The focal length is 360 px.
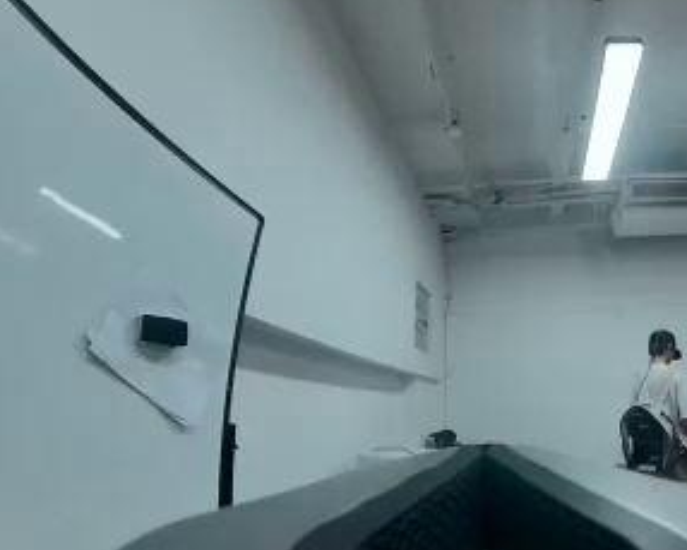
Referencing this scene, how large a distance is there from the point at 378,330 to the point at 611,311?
8.668 feet

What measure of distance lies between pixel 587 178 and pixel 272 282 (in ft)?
8.408

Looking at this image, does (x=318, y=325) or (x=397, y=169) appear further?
(x=397, y=169)

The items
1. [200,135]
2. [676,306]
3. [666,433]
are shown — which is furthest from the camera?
[676,306]

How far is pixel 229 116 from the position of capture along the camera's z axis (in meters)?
1.317

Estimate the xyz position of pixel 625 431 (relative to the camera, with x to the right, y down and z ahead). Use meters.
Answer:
(1.599, 0.984, 1.597)

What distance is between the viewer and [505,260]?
153.83 inches

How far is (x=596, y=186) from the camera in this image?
3.029 m

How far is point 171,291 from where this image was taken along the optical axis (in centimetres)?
84.6

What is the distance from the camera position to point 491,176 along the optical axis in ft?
11.239

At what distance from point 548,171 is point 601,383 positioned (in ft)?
7.463

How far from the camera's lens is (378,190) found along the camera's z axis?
259.7cm

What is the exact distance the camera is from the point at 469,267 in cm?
410.5

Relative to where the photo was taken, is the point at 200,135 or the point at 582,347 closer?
the point at 200,135

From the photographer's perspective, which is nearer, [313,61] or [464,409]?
[313,61]

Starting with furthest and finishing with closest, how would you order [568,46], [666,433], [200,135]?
[568,46], [666,433], [200,135]

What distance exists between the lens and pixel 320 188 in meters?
1.888

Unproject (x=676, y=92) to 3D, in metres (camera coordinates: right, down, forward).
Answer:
(2.518, -1.575, 1.883)

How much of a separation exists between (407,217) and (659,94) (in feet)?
7.979

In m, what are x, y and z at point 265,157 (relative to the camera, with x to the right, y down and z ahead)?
(-0.327, -0.464, 1.503)

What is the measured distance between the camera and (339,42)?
2117 mm

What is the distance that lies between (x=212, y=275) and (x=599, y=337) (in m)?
3.619

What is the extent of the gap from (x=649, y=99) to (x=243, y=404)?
3479mm
